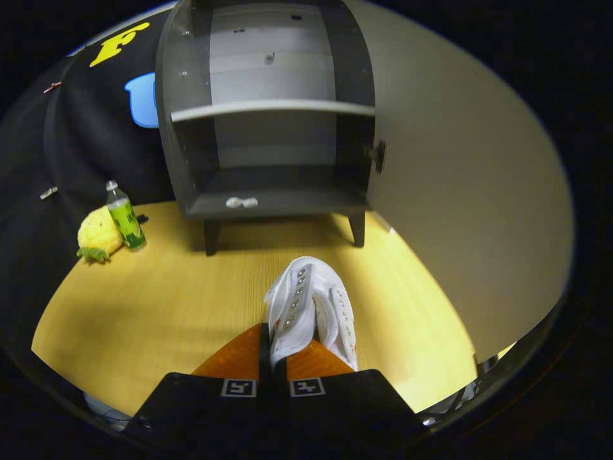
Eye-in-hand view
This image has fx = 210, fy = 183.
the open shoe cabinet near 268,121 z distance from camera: 50.4 cm
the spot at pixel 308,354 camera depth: 9.1 cm
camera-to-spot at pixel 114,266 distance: 34.2 cm
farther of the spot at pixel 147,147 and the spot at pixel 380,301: the spot at pixel 147,147
